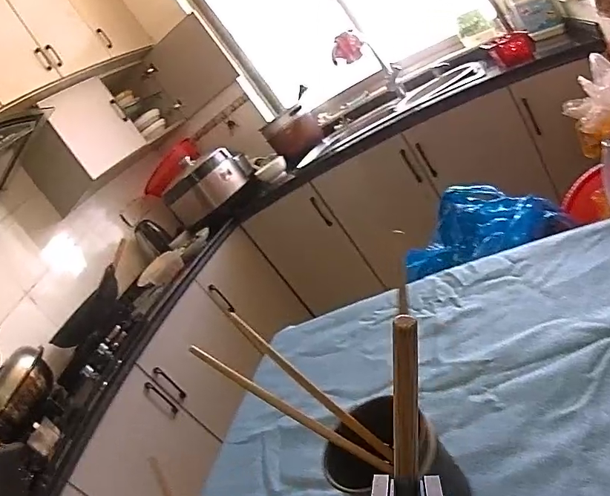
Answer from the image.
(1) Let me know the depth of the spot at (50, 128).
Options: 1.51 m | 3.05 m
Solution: 1.51 m
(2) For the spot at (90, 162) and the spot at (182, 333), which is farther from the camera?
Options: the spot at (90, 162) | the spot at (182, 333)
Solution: the spot at (90, 162)
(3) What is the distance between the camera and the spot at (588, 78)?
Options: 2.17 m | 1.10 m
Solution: 1.10 m
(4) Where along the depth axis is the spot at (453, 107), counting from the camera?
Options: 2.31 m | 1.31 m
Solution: 1.31 m
